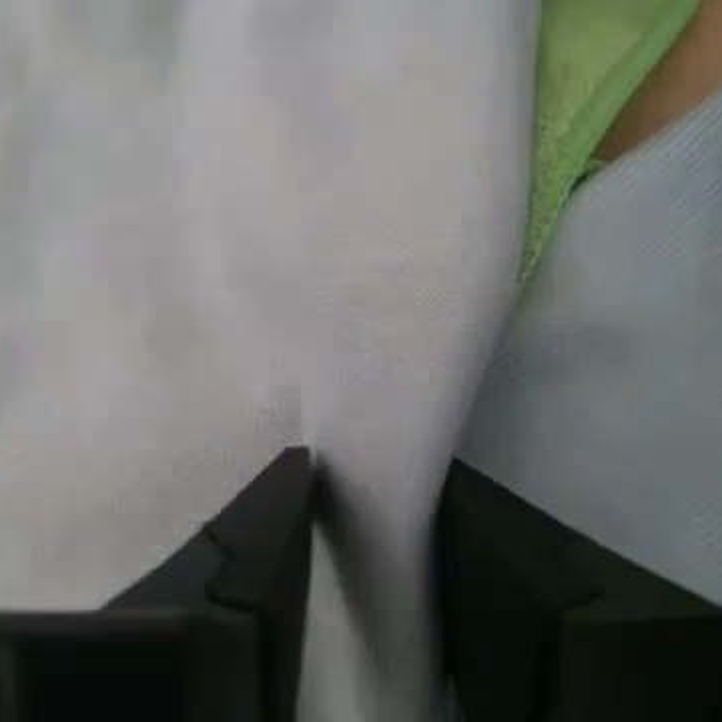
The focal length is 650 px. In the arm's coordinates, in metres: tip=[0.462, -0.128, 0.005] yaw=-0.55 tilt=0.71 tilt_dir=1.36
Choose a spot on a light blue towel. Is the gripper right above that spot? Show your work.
Light blue towel: pixel (161, 301)
Where the gripper would land: (366, 479)
Offset right in the picture ~ -0.040 m
Offset up in the picture ~ 0.037 m
Picture right, in the arm's axes = (cos(yaw), sin(yaw)) = (cos(-0.55), sin(-0.55)) = (0.853, -0.523)
Picture up, in the arm's axes = (-sin(yaw), cos(yaw)) = (0.523, 0.853)
Move = offset right * picture right + offset up * picture up = -0.040 * (0.853, -0.523) + 0.037 * (0.523, 0.853) = (-0.015, 0.052) m
Target = tip + move = (0.462, -0.128) + (-0.015, 0.052) = (0.447, -0.076) m
Distance to move = sqrt((-0.015)**2 + 0.052**2) = 0.054 m
Lined up (within 0.02 m)? 0.054 >= 0.02, so no
